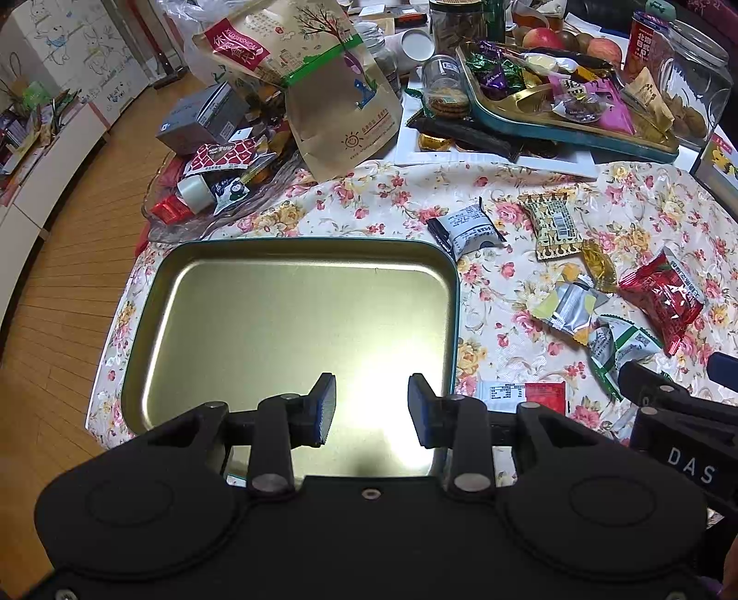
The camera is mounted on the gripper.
Give the depth of the gold tray at pixel <295, 259> relative to the camera. No need to be exact. Use a full sentence.
Answer:
From the viewpoint of this photo, the gold tray at pixel <295, 259> is 32 cm away.
So how far away from us is the point at <92, 158> in this picture? No need to be exact. Use a full sentence.
Answer:
The point at <92, 158> lies at roughly 132 cm from the camera.
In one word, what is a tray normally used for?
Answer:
Carrying
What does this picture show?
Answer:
A black gripper is held over an empty gold-coloured tray on a floral tablecloth, with wrapped snacks scattered to the right and more clutter behind.
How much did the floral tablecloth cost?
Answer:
The photo can't tell me what the tablecloth cost.
Need the closer of the point at <551, 257> and the point at <614, 322> to the camera. Use a full sentence.
Answer:
Measured from the camera, the closer of the point at <551, 257> and the point at <614, 322> is the point at <614, 322>.
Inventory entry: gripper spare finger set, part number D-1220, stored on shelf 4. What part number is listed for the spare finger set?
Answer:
Part number D-1220
